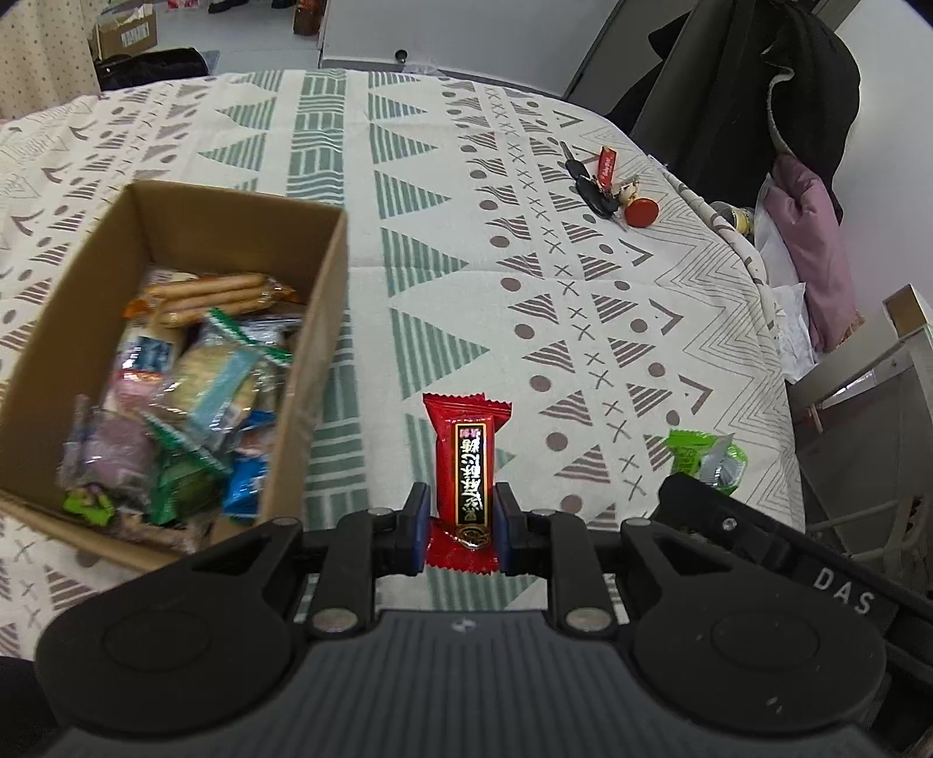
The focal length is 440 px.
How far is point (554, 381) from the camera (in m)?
0.332
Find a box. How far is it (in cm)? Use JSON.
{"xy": [186, 227], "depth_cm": 22.5}
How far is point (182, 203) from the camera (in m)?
0.210
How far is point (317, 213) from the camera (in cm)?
22.3
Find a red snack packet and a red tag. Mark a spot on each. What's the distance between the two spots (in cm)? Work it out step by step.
Red snack packet: at (467, 422), depth ≈ 15.8 cm
Red tag: at (607, 156), depth ≈ 48.0 cm
Offset across the image ≈ 36.3 cm
Depth offset = 48.0 - 15.8 = 32.2 cm
Total distance = sqrt(offset across the image^2 + depth offset^2) = sqrt(36.3^2 + 32.2^2) = 48.5 cm
